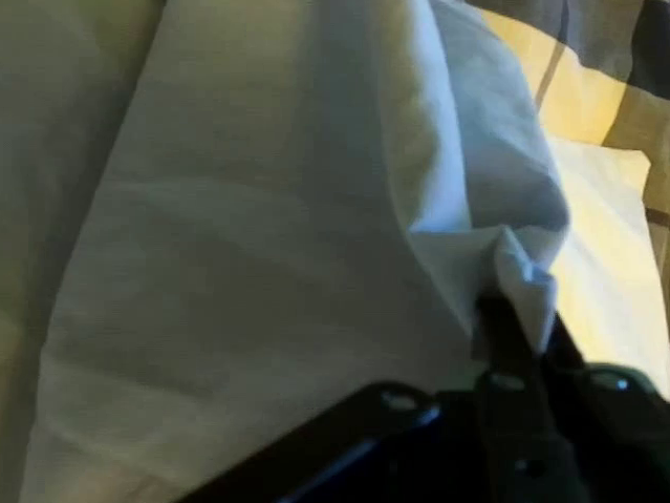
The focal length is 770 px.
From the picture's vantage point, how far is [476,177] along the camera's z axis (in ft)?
0.65

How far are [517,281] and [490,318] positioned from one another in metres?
0.01

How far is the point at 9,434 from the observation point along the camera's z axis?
23.1cm

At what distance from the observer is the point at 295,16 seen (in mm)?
247

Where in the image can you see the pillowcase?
(259, 236)

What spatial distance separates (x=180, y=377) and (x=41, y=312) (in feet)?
0.15

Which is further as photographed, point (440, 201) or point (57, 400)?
point (57, 400)

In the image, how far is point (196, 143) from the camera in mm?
247

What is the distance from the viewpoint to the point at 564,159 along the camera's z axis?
451 millimetres

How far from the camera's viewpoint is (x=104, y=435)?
0.759ft

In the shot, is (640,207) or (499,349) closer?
(499,349)

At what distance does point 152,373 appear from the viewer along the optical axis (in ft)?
0.77

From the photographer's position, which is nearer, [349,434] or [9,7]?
[349,434]

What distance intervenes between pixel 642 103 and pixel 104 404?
42.4 cm

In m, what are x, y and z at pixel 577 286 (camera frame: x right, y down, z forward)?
(0.123, 0.018, 0.385)

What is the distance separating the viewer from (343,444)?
108 mm

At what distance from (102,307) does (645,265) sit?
338 mm

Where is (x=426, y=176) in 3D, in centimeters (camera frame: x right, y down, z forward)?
(2.2, -1.8, 18.7)
